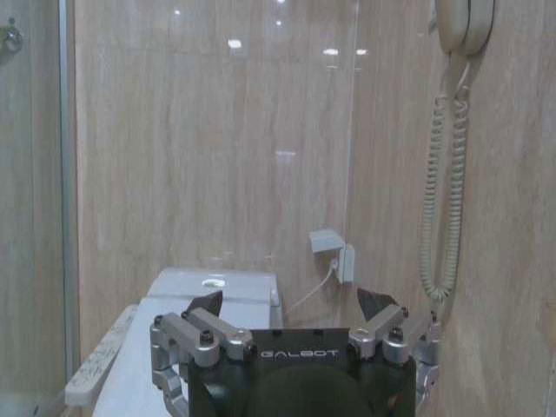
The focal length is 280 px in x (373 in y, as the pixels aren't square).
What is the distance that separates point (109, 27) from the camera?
3.395 ft

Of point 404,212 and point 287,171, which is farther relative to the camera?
point 287,171

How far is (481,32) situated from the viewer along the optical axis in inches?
17.13

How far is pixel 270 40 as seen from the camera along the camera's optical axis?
3.524ft

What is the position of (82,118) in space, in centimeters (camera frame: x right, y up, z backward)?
(-74.3, 26.9, -104.1)

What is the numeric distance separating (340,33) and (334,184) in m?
0.442

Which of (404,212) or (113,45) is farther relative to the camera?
(113,45)

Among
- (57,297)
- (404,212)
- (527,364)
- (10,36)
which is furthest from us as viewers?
(57,297)

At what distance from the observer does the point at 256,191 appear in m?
1.086

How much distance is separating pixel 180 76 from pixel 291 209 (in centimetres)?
57.3

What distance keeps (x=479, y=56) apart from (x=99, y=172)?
118.5 centimetres

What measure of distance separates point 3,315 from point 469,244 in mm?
1234

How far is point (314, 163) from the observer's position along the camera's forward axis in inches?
42.93

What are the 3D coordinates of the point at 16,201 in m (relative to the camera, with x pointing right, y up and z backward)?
(-0.799, 0.028, -0.841)

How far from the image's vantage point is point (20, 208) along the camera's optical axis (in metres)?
0.866

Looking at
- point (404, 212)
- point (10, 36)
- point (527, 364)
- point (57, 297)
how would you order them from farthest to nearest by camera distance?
1. point (57, 297)
2. point (10, 36)
3. point (404, 212)
4. point (527, 364)

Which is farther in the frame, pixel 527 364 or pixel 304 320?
pixel 304 320

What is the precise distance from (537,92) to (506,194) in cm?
10.2

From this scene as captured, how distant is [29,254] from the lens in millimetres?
925

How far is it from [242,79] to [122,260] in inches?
27.64

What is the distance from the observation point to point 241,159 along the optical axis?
3.522 feet

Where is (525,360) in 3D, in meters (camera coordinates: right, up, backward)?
(0.306, -0.137, -0.349)

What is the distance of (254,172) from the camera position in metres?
1.080
